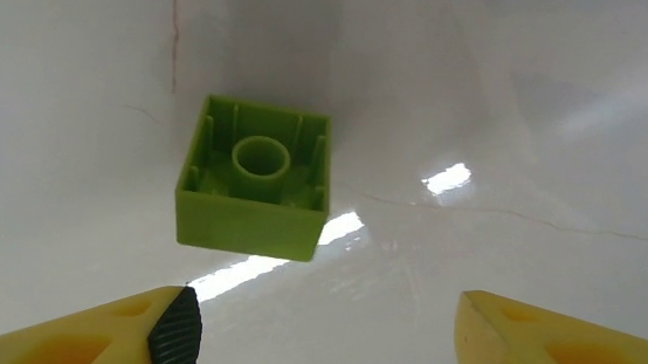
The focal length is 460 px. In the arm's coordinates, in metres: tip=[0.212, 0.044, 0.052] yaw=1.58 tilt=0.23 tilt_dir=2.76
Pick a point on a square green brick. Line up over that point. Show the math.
Square green brick: pixel (254, 186)
Going straight down, the gripper lands at: (314, 225)
Offset right in the image ≈ -0.015 m
Offset up in the image ≈ 0.023 m
Image right, in the arm's axes = (cos(yaw), sin(yaw)) = (cos(1.58), sin(1.58)) = (-0.009, 1.000)
Image up, in the arm's axes = (-sin(yaw), cos(yaw)) = (-1.000, -0.009)
Move = offset right × image right + offset up × image up = -0.015 × (-0.009, 1.000) + 0.023 × (-1.000, -0.009) = (-0.023, -0.015) m
Target = tip + move = (0.212, 0.044) + (-0.023, -0.015) = (0.189, 0.029) m
Distance to move = √((-0.023)² + (-0.015)²) = 0.027 m
Lined up already (within 0.02 m)? 0.027 ≥ 0.02, so no
